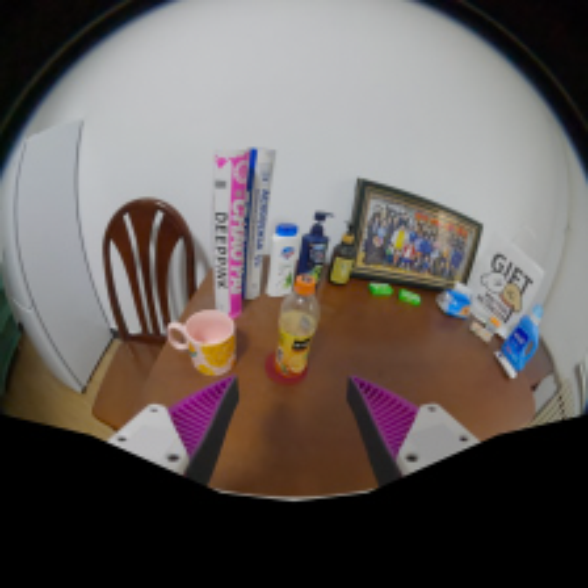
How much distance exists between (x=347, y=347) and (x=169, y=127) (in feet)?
3.172

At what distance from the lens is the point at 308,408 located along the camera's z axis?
391mm

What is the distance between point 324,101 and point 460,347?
0.925 metres

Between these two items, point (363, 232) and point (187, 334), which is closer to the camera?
point (187, 334)

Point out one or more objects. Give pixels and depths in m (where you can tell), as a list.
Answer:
- table [316, 421]: 0.368 m
- mug [203, 339]
- bottle [300, 321]: 0.342 m

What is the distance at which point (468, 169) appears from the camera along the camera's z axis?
2.090ft

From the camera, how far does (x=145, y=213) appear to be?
0.645 metres

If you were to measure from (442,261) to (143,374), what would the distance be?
1321mm

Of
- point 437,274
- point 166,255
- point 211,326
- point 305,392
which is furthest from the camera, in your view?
point 437,274

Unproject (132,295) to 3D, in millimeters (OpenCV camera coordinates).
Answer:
(-662, 11, 759)

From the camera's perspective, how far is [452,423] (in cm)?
6.8

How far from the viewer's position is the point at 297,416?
0.374m

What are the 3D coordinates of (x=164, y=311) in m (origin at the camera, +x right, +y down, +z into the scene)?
(-0.541, 0.075, 0.833)

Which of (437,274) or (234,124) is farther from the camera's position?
(437,274)

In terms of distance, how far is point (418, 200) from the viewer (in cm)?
70.3

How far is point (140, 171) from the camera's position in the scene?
669 millimetres

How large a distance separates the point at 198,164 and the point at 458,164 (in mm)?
1024

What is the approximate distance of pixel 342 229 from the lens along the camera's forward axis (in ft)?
2.723
